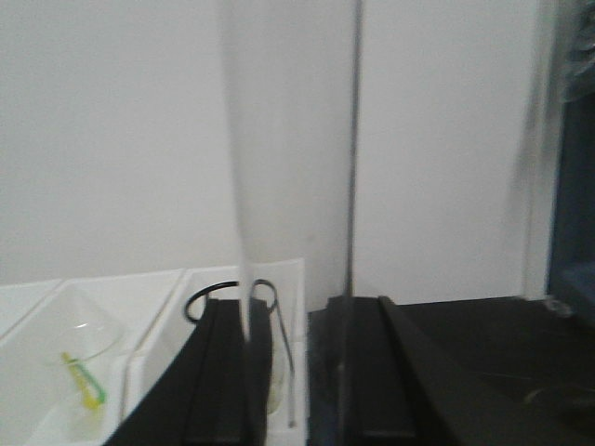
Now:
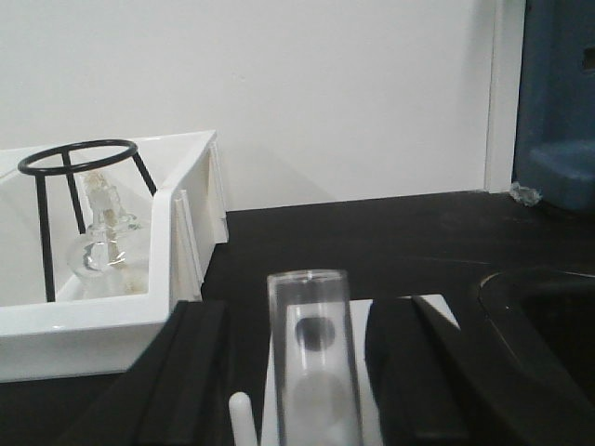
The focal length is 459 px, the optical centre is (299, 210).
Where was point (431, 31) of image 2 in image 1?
[479, 175]
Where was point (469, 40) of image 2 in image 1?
[509, 182]
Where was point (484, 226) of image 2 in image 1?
[526, 338]
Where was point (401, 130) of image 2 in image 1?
[452, 248]
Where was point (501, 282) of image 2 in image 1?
[543, 398]
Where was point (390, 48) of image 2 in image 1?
[445, 187]
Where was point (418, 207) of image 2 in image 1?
[468, 313]
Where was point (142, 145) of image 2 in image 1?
hidden
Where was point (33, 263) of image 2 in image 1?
hidden
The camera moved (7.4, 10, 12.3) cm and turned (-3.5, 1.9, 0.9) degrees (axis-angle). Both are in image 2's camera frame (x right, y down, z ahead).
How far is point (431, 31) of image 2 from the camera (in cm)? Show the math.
In image 1: (479, 175)
Lens distortion: small
With the camera's turn undone = (479, 175) rotated by (3.5, -1.9, -0.9) degrees = (462, 145)
Shift in y = 145 - 31 = 114 px
Pixels from centre = 145 - 210 = -65 px
Depth = (focal length * move down - pixels from centre * move ahead) / shift = (459 * 10 - (-65) * 12.3) / 114 = (4590 - (-799.5)) / 114 = 5389.5 / 114 = 47.3 cm
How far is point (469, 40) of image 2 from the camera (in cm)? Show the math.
In image 1: (509, 182)
Lens distortion: small
With the camera's turn undone = (509, 182) rotated by (3.5, -1.9, -0.9) degrees = (491, 151)
Shift in y = 151 - 40 = 111 px
Pixels from centre = 151 - 210 = -59 px
Depth = (focal length * move down - pixels from centre * move ahead) / shift = (459 * 10 - (-59) * 12.3) / 111 = (4590 - (-725.7)) / 111 = 5315.7 / 111 = 47.9 cm
